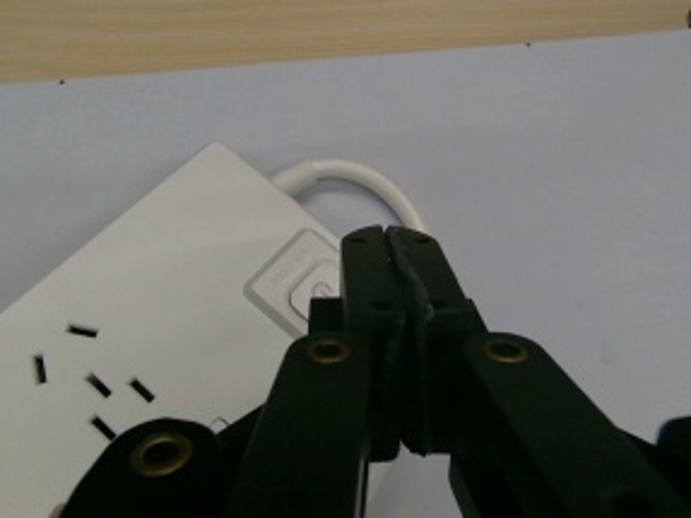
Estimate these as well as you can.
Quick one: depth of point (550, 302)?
About 7.4in.
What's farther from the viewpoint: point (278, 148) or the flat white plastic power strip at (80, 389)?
Point (278, 148).
